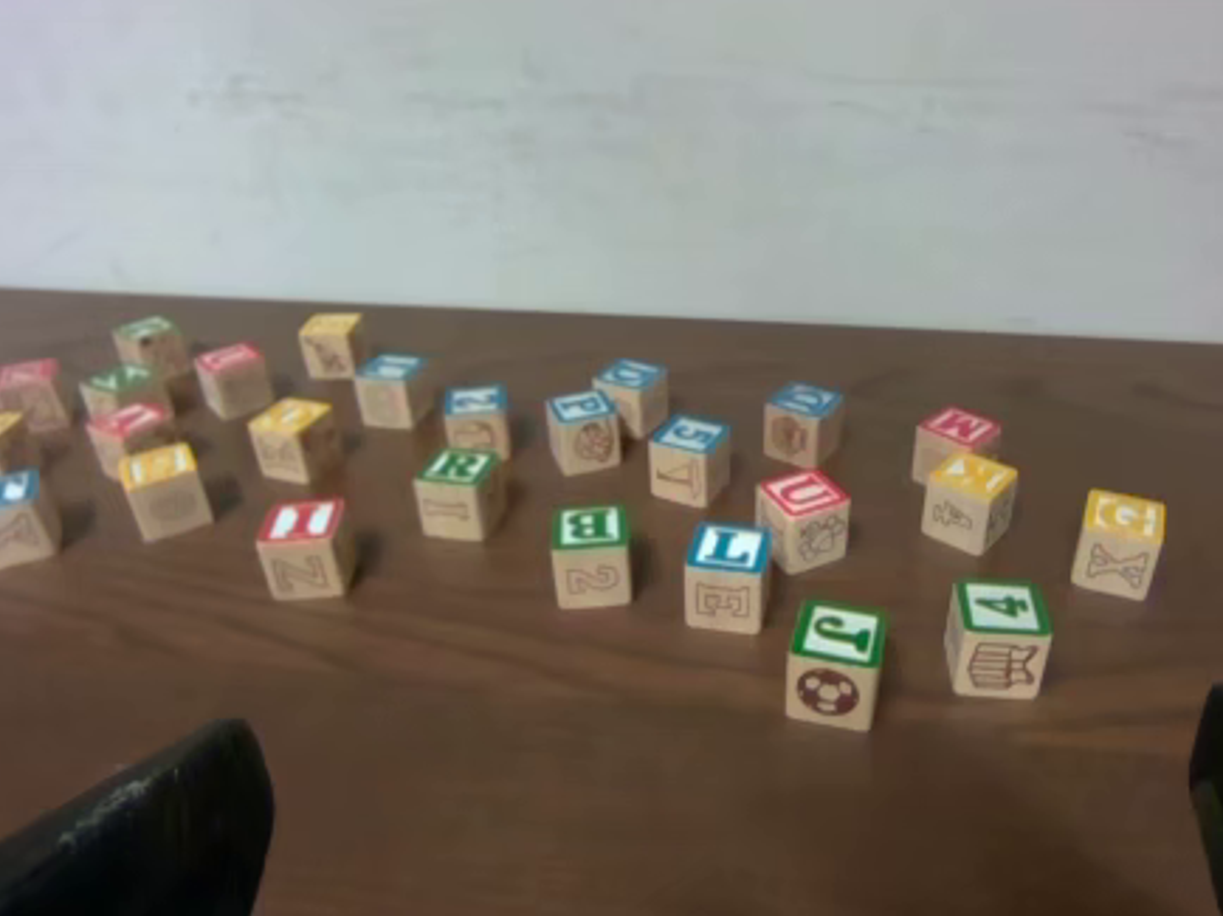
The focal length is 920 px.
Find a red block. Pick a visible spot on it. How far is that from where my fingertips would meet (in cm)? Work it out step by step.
Where the fingertips would meet: pixel (704, 790), depth ~ 9.5 cm
Red block: pixel (804, 517), depth ~ 37.9 cm
Ahead = object depth - fingertip depth = 37.9 - 9.5 = 28.4 cm
Right of the fingertips ~ 4.1 cm
Down from the fingertips ~ -0.9 cm
Straight-line distance = sqrt(ahead**2 + right**2 + down**2) = sqrt(28.4**2 + 4.1**2 + (-0.9)**2) = 28.7 cm
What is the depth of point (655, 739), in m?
0.314
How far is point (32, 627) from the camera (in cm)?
36.6
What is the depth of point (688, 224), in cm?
60.0
